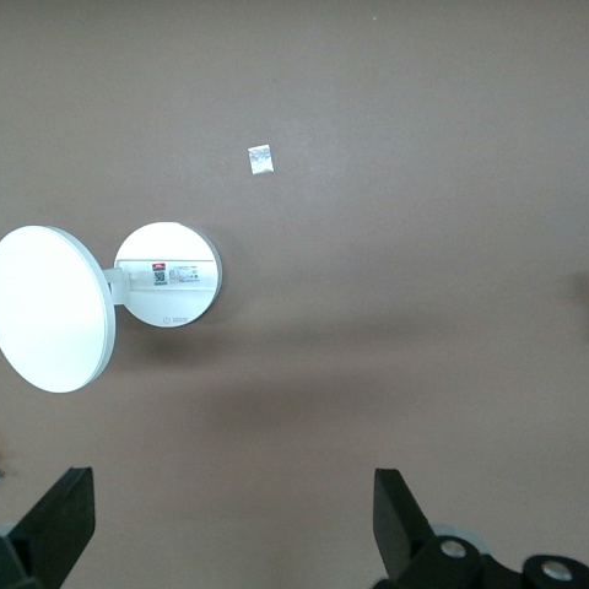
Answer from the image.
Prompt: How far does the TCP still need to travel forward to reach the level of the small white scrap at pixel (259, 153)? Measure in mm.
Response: 390

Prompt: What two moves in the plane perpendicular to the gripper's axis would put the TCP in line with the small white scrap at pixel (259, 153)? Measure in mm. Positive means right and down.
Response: (3, -193)

